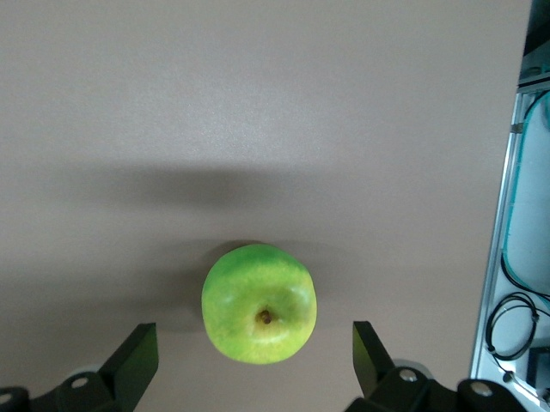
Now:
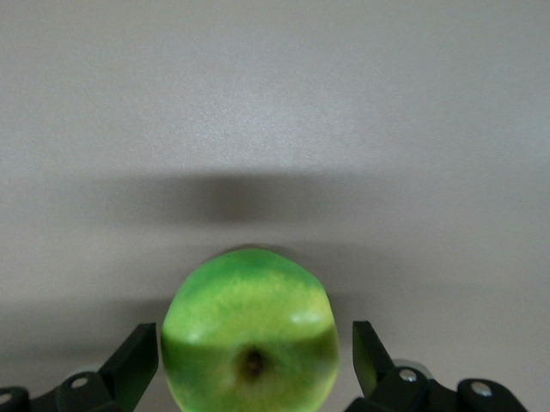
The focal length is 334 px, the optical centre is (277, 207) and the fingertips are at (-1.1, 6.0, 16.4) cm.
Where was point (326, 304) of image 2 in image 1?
[311, 282]
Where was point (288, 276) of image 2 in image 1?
[289, 263]
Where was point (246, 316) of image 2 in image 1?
[265, 286]
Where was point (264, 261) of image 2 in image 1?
[273, 253]
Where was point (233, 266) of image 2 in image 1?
[254, 255]
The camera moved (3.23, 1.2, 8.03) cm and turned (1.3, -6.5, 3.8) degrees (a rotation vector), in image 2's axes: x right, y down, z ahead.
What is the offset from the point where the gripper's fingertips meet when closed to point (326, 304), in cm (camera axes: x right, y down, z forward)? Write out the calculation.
Same point in image 1: (311, 282)
Lens distortion: small
With the camera's turn undone = (311, 282) rotated by (-1.3, 6.5, -3.8) degrees = (355, 288)
Shift in x = 355 - 326 = 29 px
Pixels from centre = 355 - 277 = 78 px
Depth = (focal length * move right - pixels from centre * move ahead) / shift = (334 * 3.23 - 78 * 8.03) / 29 = (1078.82 - 626.34) / 29 = 452.48 / 29 = 15.6 cm
Right of the camera = (x - centre x) * depth / focal length = (326 - 277) * 15.6 / 334 = 2.3 cm
Down from the camera = (y - centre y) * depth / focal length = (304 - 207) * 15.6 / 334 = 4.5 cm
Offset = (right, down, depth) - fingertips = (2.3, 4.5, 15.6) - (-1.1, 6.0, 16.4) = (3.4, -1.5, -0.8) cm
Would the fingertips close on that exact spot? maybe
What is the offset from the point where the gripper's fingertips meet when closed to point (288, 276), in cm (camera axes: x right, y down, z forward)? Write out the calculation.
Same point in image 1: (289, 263)
Lens distortion: small
With the camera's turn undone = (289, 263) rotated by (-1.3, 6.5, -3.8) degrees = (331, 269)
Shift in x = 331 - 288 = 43 px
Pixels from centre = 331 - 277 = 54 px
Depth = (focal length * move right - pixels from centre * move ahead) / shift = (334 * 3.23 - 54 * 8.03) / 43 = (1078.82 - 433.62) / 43 = 645.2 / 43 = 15.0 cm
Right of the camera = (x - centre x) * depth / focal length = (288 - 277) * 15.0 / 334 = 0.5 cm
Down from the camera = (y - centre y) * depth / focal length = (276 - 207) * 15.0 / 334 = 3.1 cm
Offset = (right, down, depth) - fingertips = (0.5, 3.1, 15.0) - (-1.1, 6.0, 16.4) = (1.6, -2.9, -1.4) cm
Would the fingertips close on that exact spot? no
